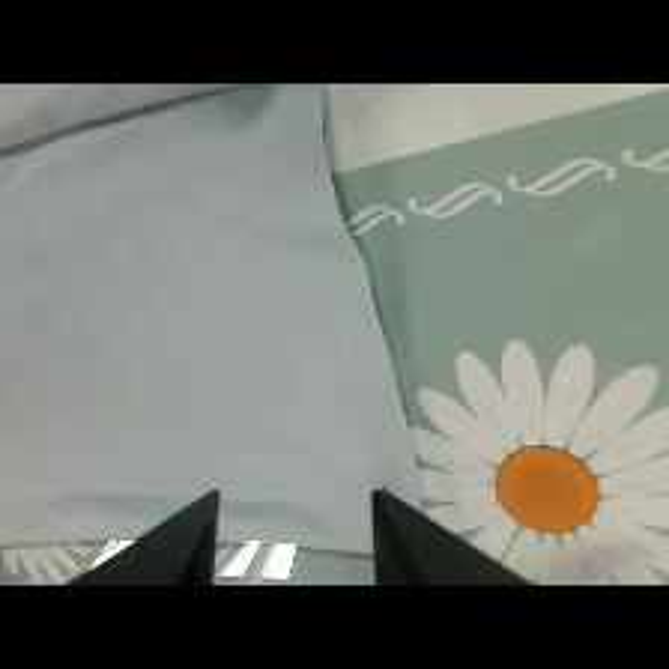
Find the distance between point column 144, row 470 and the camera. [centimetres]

36.1 cm

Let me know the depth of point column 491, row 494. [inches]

10.9 in

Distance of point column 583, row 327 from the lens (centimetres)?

24.0 cm

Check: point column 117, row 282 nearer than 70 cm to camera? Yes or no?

yes

